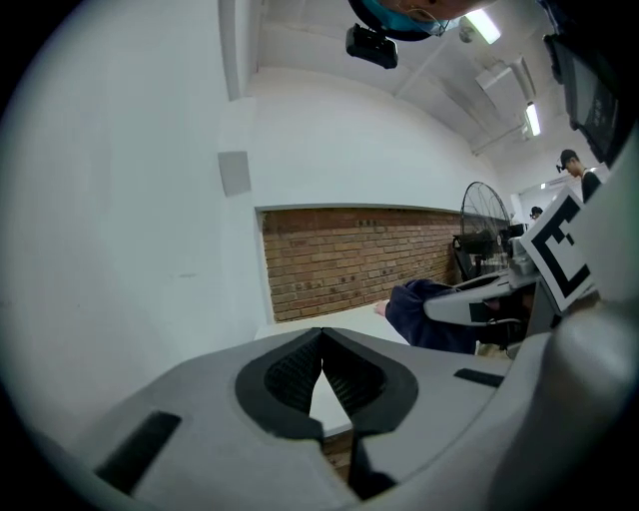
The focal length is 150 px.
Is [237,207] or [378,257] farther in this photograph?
[378,257]

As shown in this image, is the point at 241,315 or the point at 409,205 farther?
the point at 409,205

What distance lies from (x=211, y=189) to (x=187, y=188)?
0.206 metres

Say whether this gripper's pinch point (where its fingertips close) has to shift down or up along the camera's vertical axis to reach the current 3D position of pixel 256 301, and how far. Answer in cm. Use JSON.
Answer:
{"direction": "down", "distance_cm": 18.9}

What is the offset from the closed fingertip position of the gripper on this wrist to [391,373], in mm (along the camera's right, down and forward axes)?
(22, -3, -59)

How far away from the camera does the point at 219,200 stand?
63.8cm

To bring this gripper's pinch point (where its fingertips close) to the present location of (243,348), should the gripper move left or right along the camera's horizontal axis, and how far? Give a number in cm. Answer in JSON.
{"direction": "left", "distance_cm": 5.2}

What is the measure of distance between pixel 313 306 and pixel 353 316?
13.88 inches

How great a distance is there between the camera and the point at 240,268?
725 millimetres

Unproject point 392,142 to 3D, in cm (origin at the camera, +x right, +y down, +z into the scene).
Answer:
(68.2, -107.2, 113.1)

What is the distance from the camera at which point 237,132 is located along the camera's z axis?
591mm

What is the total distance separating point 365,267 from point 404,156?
3.711 feet

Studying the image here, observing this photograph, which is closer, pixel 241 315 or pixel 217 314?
pixel 217 314

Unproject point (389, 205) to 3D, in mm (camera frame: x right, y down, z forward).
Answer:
(546, -401, 1084)

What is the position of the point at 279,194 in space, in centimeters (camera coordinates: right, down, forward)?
(-24.8, -37.3, 84.8)

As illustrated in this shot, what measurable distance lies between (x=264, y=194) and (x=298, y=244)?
39.1 centimetres

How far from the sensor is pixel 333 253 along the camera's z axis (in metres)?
1.080

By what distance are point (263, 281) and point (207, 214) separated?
0.486 m

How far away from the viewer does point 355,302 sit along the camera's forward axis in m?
1.099

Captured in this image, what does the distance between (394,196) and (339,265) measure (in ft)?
2.346

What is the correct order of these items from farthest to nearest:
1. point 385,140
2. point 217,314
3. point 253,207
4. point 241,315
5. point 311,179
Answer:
point 385,140 > point 311,179 > point 253,207 > point 241,315 > point 217,314

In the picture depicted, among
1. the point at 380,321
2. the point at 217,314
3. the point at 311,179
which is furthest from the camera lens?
the point at 311,179

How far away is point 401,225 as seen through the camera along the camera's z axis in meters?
1.264

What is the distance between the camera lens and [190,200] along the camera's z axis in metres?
0.381

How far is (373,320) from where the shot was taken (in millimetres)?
664

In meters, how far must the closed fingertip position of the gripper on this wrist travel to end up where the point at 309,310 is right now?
0.958

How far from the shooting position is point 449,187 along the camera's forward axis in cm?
134.2
